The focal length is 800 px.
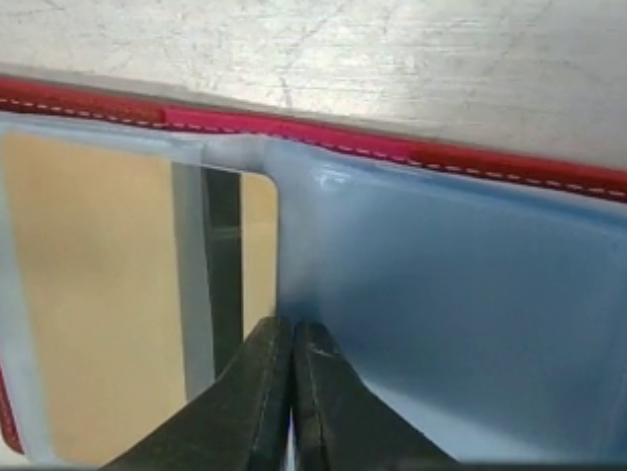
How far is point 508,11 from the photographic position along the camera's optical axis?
11.3 centimetres

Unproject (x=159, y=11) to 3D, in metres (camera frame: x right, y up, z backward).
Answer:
(-0.026, 0.037, -0.132)

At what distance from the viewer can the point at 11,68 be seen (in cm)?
14.9

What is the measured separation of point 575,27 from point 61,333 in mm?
119

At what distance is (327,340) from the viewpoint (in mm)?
132

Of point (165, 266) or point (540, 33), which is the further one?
point (165, 266)

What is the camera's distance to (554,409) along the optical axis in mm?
136

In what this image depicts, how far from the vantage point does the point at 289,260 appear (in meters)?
0.144

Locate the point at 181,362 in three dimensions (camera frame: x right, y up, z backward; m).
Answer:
(-0.027, -0.026, -0.162)

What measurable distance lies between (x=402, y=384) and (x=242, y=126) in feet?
0.182

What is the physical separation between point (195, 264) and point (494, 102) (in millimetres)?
63

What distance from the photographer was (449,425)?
0.148 m

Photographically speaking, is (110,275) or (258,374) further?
(110,275)

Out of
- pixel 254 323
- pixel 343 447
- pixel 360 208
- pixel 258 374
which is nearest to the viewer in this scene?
pixel 343 447

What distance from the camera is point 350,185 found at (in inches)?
5.19

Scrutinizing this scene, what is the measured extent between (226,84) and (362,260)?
38 mm

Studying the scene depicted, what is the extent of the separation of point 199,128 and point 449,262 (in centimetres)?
4.8

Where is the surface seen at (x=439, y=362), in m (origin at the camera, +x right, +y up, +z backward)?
(0.022, -0.022, -0.142)

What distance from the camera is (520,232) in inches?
4.89

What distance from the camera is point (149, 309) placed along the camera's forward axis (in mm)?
158

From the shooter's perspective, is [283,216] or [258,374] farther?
[283,216]

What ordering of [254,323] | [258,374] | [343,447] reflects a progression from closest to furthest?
[343,447]
[258,374]
[254,323]
